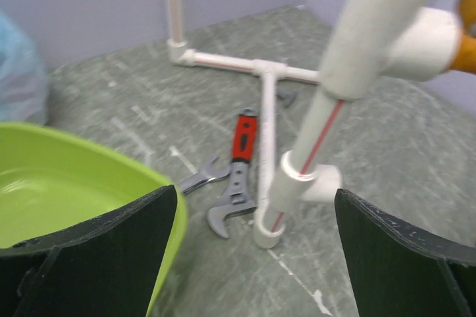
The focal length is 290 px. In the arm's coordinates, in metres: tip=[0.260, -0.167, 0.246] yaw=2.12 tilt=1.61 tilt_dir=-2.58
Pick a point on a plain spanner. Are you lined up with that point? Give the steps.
Plain spanner: at (201, 179)
Where the gripper would land if it went straight down: (225, 309)
Offset right in the picture ≈ -0.053 m
Offset up in the picture ≈ 0.168 m
Picture right, in the arm's axes = (cos(yaw), sin(yaw)) = (cos(2.12), sin(2.12)) = (-0.522, 0.853)
Picture up, in the arm's axes = (-sin(yaw), cos(yaw)) = (-0.853, -0.522)
Move = offset right · picture right + offset up · picture up = -0.053 · (-0.522, 0.853) + 0.168 · (-0.853, -0.522) = (-0.116, -0.133) m
Goal = tip + move = (0.260, -0.167) + (-0.116, -0.133) = (0.144, -0.300) m
Distance to move = √((-0.116)² + (-0.133)²) = 0.176 m
Lined up (within 0.02 m)? 0.176 ≥ 0.02, so no
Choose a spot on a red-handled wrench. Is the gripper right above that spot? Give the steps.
Red-handled wrench: at (238, 179)
Where the gripper would land if it went straight down: (225, 309)
Offset right in the picture ≈ 0.000 m
Offset up in the picture ≈ 0.171 m
Picture right, in the arm's axes = (cos(yaw), sin(yaw)) = (cos(2.12), sin(2.12)) = (-0.522, 0.853)
Picture up, in the arm's axes = (-sin(yaw), cos(yaw)) = (-0.853, -0.522)
Move = offset right · picture right + offset up · picture up = 0.000 · (-0.522, 0.853) + 0.171 · (-0.853, -0.522) = (-0.146, -0.089) m
Goal = tip + move = (0.260, -0.167) + (-0.146, -0.089) = (0.114, -0.256) m
Distance to move = √((-0.146)² + (-0.089)²) = 0.171 m
Lined up (within 0.02 m)? 0.171 ≥ 0.02, so no
